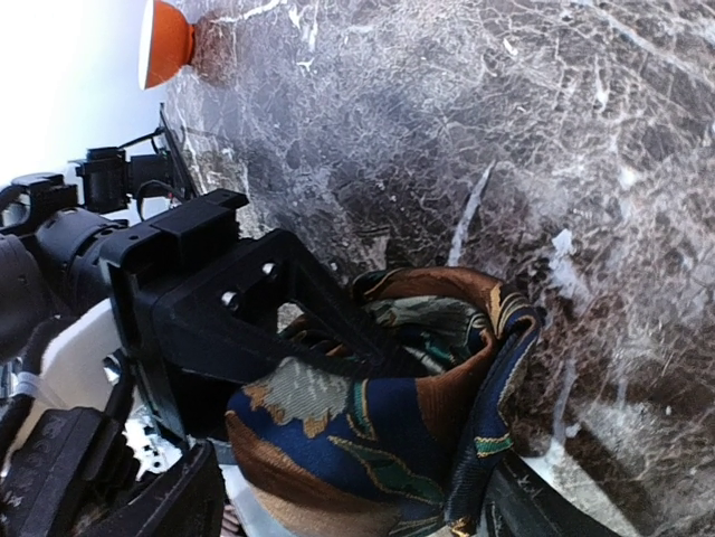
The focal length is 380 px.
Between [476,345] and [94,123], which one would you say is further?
[94,123]

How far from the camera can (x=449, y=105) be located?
0.372ft

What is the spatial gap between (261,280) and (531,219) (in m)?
0.086

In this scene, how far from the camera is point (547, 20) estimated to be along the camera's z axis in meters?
0.078

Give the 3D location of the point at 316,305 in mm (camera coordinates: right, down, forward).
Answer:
(-11, 13, 133)

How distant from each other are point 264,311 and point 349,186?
0.069m

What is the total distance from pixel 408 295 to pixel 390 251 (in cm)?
2.9

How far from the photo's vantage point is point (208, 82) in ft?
1.084

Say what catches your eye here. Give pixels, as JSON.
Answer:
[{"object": "rolled brown-orange silky tie", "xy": [380, 425]}]

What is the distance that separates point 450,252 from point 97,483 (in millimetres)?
129

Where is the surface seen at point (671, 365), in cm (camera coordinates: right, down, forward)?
(7.8, 2.3, 6.7)

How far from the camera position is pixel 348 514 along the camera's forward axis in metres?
0.092

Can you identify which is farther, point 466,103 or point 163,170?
point 163,170

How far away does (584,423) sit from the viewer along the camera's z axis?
88mm

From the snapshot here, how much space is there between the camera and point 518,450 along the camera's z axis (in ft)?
0.354

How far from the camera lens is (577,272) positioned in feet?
0.288

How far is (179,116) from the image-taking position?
0.458 metres

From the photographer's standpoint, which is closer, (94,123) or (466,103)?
(466,103)
